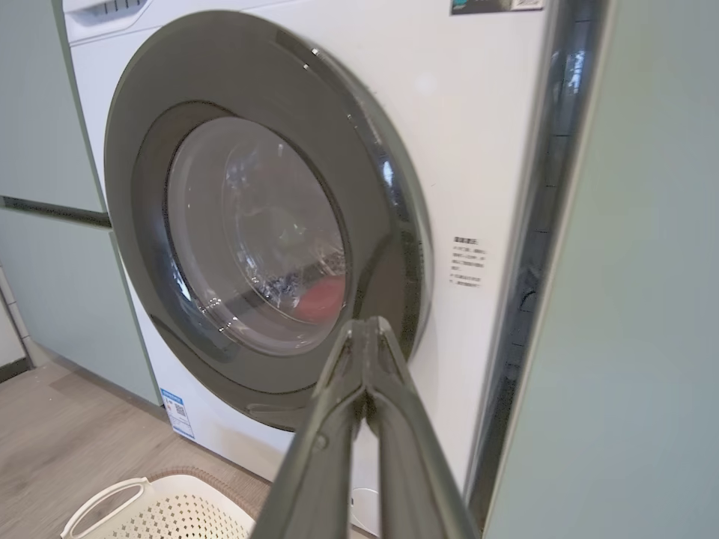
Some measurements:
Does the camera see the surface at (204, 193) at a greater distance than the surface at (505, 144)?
yes
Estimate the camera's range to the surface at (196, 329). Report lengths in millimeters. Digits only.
558
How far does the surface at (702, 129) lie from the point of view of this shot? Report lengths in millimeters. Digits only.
236
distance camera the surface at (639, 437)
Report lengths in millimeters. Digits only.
328
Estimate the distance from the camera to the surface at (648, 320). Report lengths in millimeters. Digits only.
291
